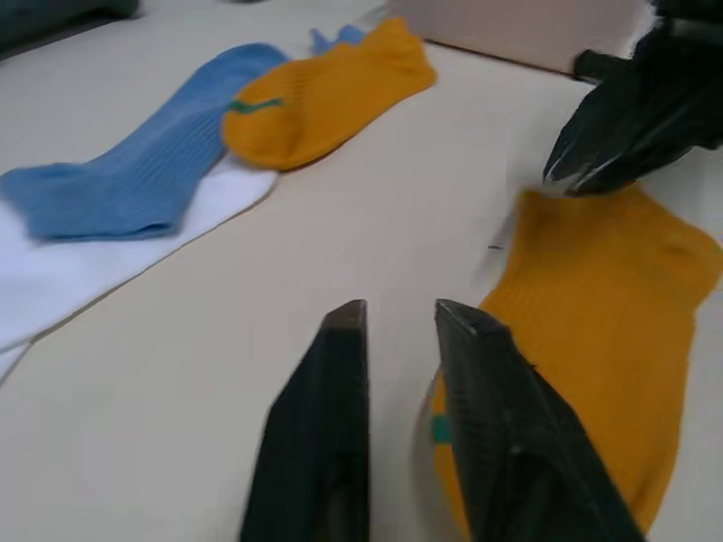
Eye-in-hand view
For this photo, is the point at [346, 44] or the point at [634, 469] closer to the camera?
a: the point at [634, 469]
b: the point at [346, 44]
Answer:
a
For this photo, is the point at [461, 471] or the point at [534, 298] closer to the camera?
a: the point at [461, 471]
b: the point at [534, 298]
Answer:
a
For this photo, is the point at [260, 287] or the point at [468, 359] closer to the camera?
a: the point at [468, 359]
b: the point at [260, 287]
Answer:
a
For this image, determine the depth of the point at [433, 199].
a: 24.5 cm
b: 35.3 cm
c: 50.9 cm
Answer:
a
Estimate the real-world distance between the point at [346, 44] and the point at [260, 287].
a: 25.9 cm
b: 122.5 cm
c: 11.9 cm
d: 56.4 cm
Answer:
a
